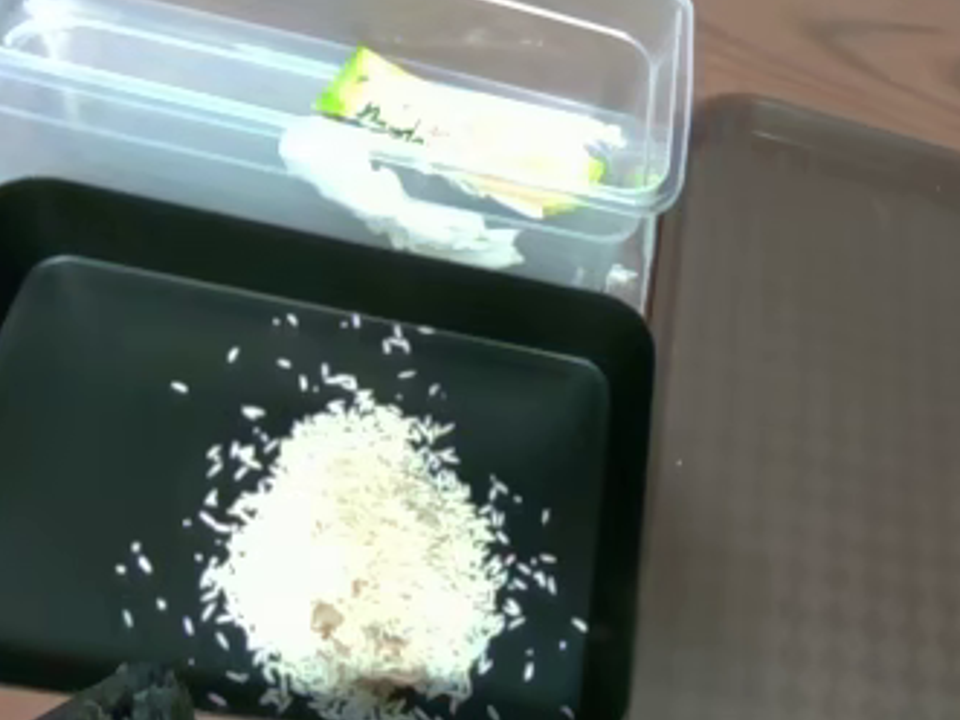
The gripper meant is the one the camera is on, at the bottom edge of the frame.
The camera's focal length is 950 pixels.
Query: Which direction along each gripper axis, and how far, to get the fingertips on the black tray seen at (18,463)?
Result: Left by 8.5 in / down by 4.4 in / forward by 9.0 in
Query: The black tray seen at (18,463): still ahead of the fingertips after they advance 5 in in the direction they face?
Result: Yes
